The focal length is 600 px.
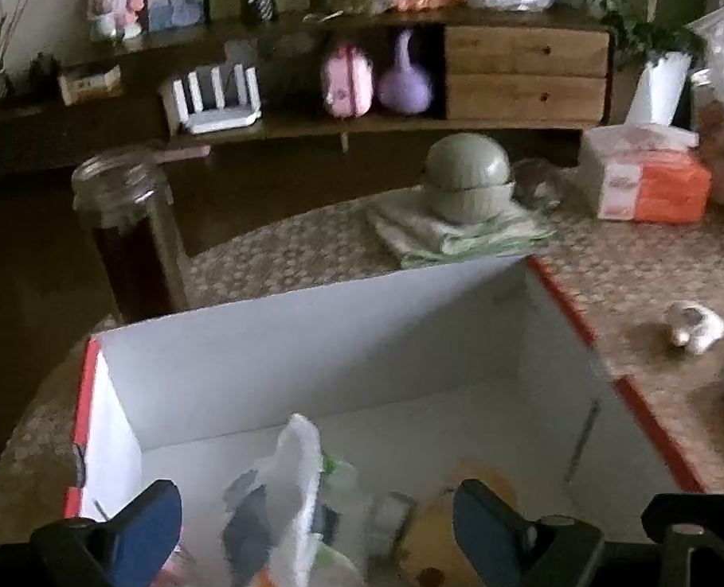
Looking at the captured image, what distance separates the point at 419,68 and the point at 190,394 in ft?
5.065

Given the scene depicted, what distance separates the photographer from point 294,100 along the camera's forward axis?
1.915 meters

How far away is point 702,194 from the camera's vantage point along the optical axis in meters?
0.577

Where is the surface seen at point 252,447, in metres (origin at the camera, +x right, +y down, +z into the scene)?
(-0.074, 0.104, 0.389)

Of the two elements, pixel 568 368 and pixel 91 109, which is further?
pixel 91 109

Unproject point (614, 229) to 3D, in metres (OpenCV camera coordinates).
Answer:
(0.271, -0.072, 0.599)

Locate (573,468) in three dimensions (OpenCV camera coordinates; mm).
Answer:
(131, 105, 339)

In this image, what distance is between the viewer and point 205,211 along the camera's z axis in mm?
1717

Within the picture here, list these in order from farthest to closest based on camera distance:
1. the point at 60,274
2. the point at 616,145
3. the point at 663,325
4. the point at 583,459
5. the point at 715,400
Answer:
the point at 60,274 → the point at 616,145 → the point at 663,325 → the point at 715,400 → the point at 583,459

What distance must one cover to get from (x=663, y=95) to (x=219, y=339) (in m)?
1.814

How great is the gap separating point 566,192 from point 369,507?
1.536ft

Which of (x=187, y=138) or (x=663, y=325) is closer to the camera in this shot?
(x=663, y=325)

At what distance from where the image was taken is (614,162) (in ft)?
1.881

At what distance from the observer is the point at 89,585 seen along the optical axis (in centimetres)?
6.8

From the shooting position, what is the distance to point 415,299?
369 mm

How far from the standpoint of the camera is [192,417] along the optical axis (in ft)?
1.247

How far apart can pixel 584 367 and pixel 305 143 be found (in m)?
1.841

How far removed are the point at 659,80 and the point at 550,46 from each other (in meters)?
0.378

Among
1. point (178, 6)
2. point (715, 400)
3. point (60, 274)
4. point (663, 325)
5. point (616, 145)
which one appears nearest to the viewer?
point (715, 400)

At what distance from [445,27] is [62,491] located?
62.05 inches

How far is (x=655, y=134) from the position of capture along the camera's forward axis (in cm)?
57.8

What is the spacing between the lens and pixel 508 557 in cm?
10.3

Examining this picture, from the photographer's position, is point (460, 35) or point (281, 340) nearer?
point (281, 340)
